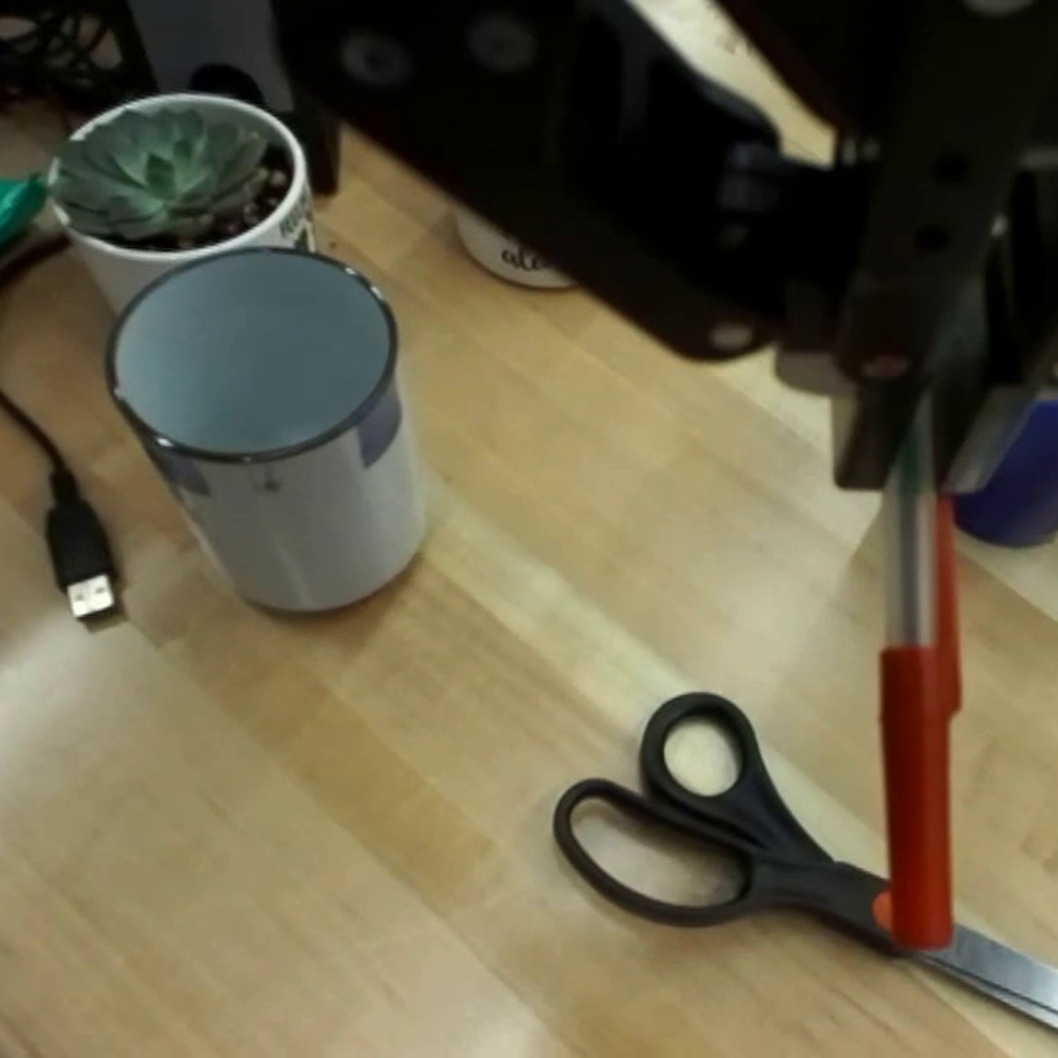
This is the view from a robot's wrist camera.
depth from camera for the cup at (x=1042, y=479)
37.8 centimeters
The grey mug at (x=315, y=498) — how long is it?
11.7 centimeters
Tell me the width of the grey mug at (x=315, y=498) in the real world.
7.5 centimeters
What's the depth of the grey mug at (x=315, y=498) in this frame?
31.4 centimeters
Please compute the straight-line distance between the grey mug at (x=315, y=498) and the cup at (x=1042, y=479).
24.2 centimeters
